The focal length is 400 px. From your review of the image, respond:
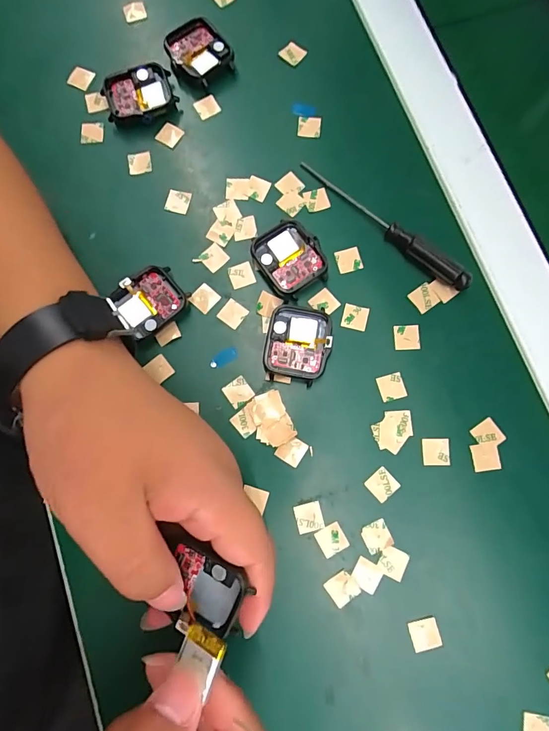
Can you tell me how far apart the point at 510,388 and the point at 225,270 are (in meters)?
0.19

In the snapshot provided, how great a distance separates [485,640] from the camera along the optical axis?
8.53 inches

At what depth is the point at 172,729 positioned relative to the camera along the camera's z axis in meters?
0.14

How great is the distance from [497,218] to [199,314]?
0.20 metres

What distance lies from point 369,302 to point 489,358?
8.1 cm

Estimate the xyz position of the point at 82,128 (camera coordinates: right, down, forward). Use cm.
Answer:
(-13.3, -16.4, 27.3)

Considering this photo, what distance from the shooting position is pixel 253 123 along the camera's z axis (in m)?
0.28

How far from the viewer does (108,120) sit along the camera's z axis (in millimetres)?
272

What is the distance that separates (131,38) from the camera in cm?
29.6

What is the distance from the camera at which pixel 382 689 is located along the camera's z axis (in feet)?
0.69

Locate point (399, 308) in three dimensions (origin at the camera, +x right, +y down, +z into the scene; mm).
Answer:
(79, -36, 251)

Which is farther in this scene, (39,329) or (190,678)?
(39,329)

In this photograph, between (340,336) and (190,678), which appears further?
(340,336)

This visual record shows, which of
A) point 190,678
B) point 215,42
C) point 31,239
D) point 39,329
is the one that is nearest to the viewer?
point 190,678

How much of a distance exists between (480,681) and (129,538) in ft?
0.67

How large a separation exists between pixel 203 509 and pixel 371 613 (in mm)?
127

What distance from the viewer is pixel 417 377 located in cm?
24.1

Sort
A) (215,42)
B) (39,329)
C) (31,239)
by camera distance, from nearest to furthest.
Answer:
(39,329)
(31,239)
(215,42)

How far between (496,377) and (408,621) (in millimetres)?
149

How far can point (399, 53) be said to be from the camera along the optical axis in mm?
298

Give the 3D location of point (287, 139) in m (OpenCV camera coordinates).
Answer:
(0.009, -0.158, 0.275)

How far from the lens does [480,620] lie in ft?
0.71

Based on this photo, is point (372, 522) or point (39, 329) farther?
point (372, 522)
